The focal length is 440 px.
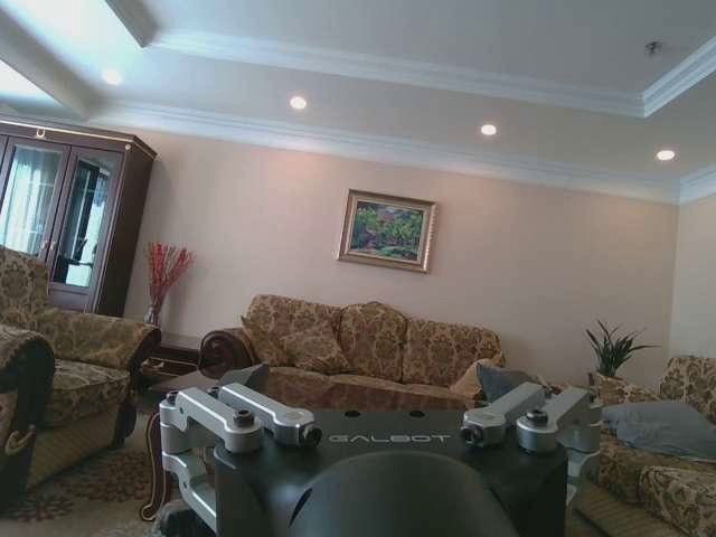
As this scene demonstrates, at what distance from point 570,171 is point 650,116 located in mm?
1025

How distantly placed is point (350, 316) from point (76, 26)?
282.8cm

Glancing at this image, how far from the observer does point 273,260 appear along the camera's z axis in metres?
3.902

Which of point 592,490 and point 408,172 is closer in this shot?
point 592,490

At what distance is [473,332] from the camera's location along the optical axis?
11.626 feet

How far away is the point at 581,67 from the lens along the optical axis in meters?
2.749

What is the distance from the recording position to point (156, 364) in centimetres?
296.8

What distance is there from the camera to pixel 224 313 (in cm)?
385.3

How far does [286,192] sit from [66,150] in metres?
1.821

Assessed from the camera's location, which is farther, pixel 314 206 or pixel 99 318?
pixel 314 206

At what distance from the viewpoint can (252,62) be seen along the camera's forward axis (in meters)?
3.038

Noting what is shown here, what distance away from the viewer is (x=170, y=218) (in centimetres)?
393.9

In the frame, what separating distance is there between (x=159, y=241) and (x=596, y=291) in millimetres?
3922

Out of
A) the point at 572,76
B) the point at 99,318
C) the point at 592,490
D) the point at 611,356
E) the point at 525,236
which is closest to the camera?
the point at 592,490

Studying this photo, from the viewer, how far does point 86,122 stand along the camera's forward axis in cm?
402.8

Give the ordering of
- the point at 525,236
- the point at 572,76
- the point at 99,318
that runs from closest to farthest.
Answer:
the point at 99,318
the point at 572,76
the point at 525,236

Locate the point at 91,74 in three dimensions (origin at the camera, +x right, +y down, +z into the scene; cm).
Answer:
(-216.1, -162.7, 357.9)

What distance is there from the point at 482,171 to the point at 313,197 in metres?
1.550

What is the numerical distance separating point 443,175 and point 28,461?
3.493 metres

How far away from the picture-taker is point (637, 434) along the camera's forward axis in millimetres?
2093

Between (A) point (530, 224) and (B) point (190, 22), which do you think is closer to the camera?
(B) point (190, 22)

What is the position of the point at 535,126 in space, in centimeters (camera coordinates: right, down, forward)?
(141.8, -112.8, 339.9)

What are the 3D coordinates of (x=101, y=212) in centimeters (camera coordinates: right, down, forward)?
(-207.4, -49.1, 358.3)
